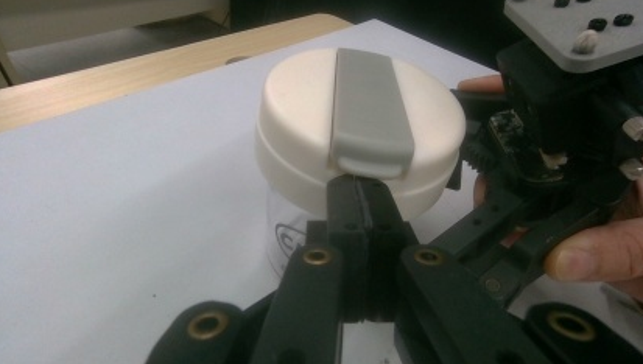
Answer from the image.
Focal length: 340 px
Q: Not the pixel distance, the real one: how far is point (x=201, y=288) from point (x=592, y=252) (millimeters)?
A: 178
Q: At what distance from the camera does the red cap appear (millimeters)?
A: Not found
